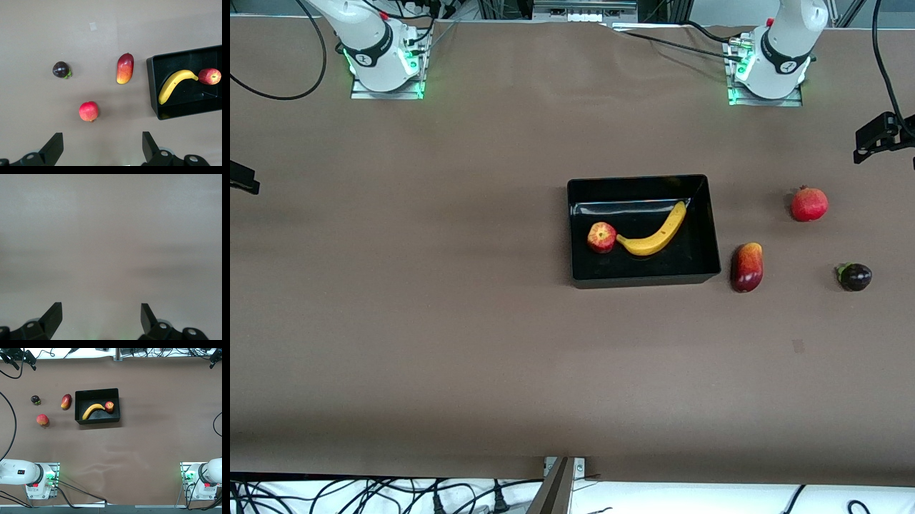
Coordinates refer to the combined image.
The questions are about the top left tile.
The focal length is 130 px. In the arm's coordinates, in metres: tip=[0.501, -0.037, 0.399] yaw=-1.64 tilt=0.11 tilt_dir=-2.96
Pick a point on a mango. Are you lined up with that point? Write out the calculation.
Mango: at (125, 68)
Where the gripper would land: (107, 80)
Error right in the picture ≈ 0.070 m
Error up in the picture ≈ 0.054 m
Picture right, in the arm's axes = (cos(yaw), sin(yaw)) = (cos(-1.64), sin(-1.64)) = (-0.069, -0.998)
Picture up, in the arm's axes = (-sin(yaw), cos(yaw)) = (0.998, -0.069)
Move = error right × picture right + error up × picture up = 0.070 × (-0.069, -0.998) + 0.054 × (0.998, -0.069) = (0.049, -0.074) m
Target = tip + move = (0.501, -0.037) + (0.049, -0.074) = (0.550, -0.111) m
Length of the move = √(0.049² + (-0.074)²) = 0.089 m
Lined up (within 0.02 m)? 0.089 ≥ 0.02, so no
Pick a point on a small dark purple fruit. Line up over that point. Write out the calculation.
Small dark purple fruit: at (61, 69)
Where the gripper would land: (107, 80)
Error right in the picture ≈ -0.167 m
Error up in the picture ≈ 0.056 m
Picture right, in the arm's axes = (cos(yaw), sin(yaw)) = (cos(-1.64), sin(-1.64)) = (-0.069, -0.998)
Picture up, in the arm's axes = (-sin(yaw), cos(yaw)) = (0.998, -0.069)
Move = error right × picture right + error up × picture up = -0.167 × (-0.069, -0.998) + 0.056 × (0.998, -0.069) = (0.067, 0.163) m
Target = tip + move = (0.501, -0.037) + (0.067, 0.163) = (0.568, 0.126) m
Length of the move = √(0.067² + 0.163²) = 0.176 m
Lined up to begin with (within 0.02 m)? 0.176 ≥ 0.02, so no
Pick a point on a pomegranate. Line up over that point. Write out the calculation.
Pomegranate: at (88, 111)
Where the gripper would land: (107, 80)
Error right in the picture ≈ -0.074 m
Error up in the picture ≈ -0.107 m
Picture right, in the arm's axes = (cos(yaw), sin(yaw)) = (cos(-1.64), sin(-1.64)) = (-0.069, -0.998)
Picture up, in the arm's axes = (-sin(yaw), cos(yaw)) = (0.998, -0.069)
Move = error right × picture right + error up × picture up = -0.074 × (-0.069, -0.998) + (-0.107) × (0.998, -0.069) = (-0.102, 0.081) m
Target = tip + move = (0.501, -0.037) + (-0.102, 0.081) = (0.399, 0.044) m
Length of the move = √((-0.102)² + 0.081²) = 0.130 m
Lined up to begin with (within 0.02 m)? 0.130 ≥ 0.02, so no
